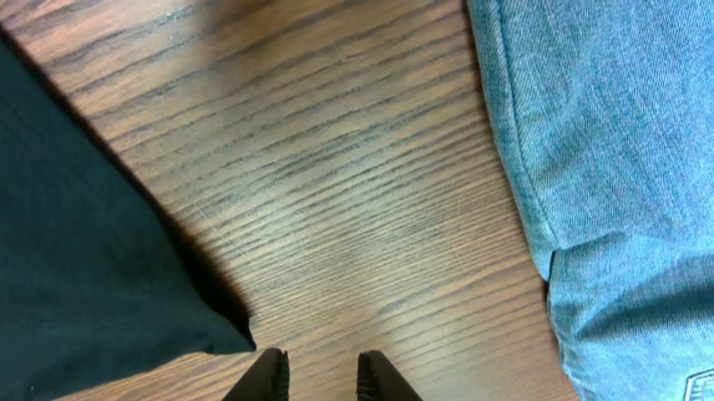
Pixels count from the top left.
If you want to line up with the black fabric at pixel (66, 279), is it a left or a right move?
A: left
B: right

A

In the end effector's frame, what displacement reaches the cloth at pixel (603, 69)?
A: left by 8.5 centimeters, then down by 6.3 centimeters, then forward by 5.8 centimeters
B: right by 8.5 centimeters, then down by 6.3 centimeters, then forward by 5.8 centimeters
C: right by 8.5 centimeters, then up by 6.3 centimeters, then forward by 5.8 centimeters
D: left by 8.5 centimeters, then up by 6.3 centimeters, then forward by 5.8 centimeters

C

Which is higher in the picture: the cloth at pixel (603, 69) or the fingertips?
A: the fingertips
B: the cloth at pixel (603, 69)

B

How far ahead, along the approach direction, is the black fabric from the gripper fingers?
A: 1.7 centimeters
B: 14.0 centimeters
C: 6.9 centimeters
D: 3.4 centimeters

C

